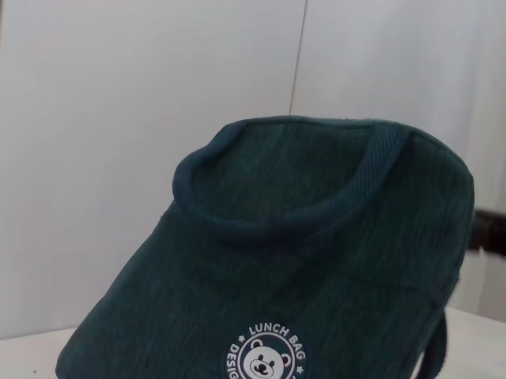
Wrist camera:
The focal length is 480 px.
Of the spot at (276, 53) and the spot at (347, 27), the more distant from the viewpoint is the spot at (347, 27).
The nearer to the camera, of the spot at (387, 22) and the spot at (149, 63), is the spot at (149, 63).
The image puts the spot at (180, 46) at a depth of 502 millimeters.
The depth at the spot at (185, 48) is 508 millimeters.
The spot at (201, 123) lies at roughly 538 millimeters from the camera.
Going straight from the spot at (387, 22) to the spot at (276, 53) covers 295 millimeters.
A straight line from the spot at (201, 123) to the spot at (180, 46) would be 84 millimeters long.
In the real scene, the spot at (149, 63) and the spot at (185, 48) are separated by 50 millimeters, point to point.
